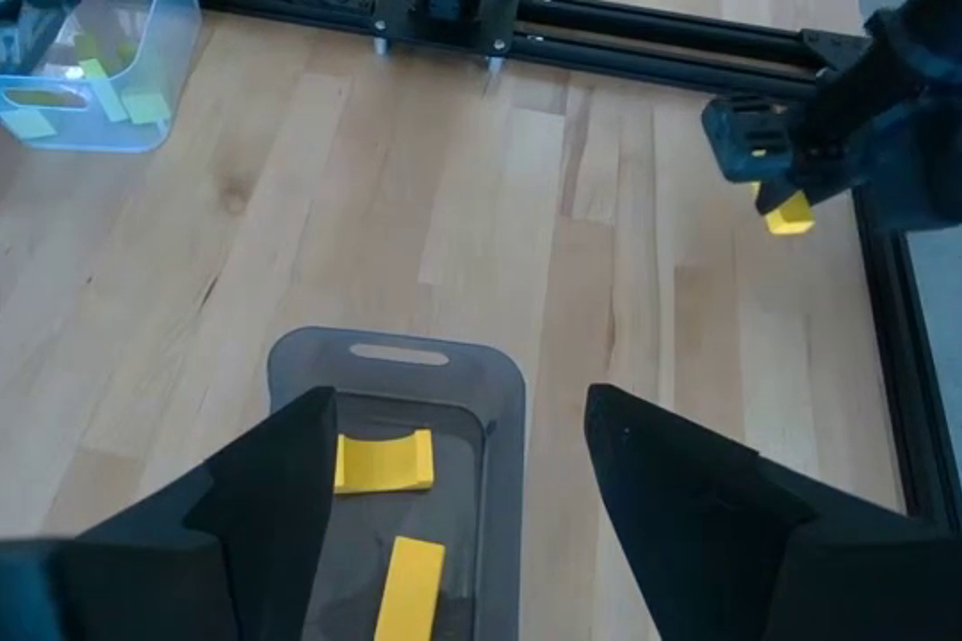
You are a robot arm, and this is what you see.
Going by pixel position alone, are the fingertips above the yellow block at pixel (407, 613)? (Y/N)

Y.

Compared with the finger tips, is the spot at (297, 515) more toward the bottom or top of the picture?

Bottom.

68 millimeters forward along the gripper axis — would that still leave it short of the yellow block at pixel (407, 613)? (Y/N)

Y.

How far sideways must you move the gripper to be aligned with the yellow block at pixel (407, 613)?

17 millimeters to the left.

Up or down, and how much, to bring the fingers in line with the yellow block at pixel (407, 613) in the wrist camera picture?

208 millimeters down.

